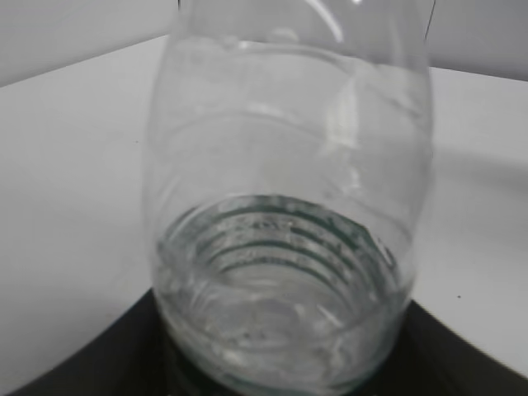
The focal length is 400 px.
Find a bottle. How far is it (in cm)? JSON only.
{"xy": [289, 152], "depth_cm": 30.7}
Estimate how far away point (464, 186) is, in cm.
27.9
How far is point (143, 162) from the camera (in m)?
0.294
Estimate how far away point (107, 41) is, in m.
0.538
